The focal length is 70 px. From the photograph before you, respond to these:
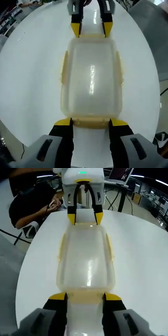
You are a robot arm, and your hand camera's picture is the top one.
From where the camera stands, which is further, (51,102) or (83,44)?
(83,44)

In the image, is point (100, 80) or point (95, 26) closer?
point (100, 80)

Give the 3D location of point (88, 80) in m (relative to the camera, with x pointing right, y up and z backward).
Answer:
(0.009, 0.008, -0.146)

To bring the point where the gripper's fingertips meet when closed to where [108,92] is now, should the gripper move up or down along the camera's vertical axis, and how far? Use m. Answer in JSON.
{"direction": "up", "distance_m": 0.034}

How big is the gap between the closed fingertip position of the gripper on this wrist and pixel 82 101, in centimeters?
2.3

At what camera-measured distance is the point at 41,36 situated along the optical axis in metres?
0.202

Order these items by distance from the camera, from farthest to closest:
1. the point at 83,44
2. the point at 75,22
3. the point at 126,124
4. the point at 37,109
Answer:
the point at 83,44 > the point at 37,109 > the point at 75,22 > the point at 126,124

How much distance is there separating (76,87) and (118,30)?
21.6 cm

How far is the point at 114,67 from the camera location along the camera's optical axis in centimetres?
14.5

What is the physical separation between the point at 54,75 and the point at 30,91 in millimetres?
82

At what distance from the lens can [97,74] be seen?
0.480 ft

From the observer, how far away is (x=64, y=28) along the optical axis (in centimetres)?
19.4

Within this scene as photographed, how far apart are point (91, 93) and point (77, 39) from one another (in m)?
0.146

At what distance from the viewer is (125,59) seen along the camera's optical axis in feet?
0.486

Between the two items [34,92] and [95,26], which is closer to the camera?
[34,92]

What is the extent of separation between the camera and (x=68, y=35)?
18.2 cm

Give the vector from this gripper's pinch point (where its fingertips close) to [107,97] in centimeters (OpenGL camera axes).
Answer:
(3.5, 2.6, -0.8)

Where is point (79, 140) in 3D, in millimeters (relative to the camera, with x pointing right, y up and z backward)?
(-13, -117, -122)

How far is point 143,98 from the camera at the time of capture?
12.5cm

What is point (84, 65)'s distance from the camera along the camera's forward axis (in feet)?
0.503

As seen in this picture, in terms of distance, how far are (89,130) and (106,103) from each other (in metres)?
0.065

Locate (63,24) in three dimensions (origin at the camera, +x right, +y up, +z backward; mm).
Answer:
(-81, 223, -203)

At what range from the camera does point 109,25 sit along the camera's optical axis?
4.57 inches

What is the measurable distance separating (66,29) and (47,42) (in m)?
0.075

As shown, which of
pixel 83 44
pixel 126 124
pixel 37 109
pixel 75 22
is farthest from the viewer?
pixel 83 44

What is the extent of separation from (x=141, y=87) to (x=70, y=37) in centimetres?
22.5

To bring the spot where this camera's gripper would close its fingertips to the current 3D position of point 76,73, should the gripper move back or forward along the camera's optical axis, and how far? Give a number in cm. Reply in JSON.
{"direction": "forward", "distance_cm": 2.7}
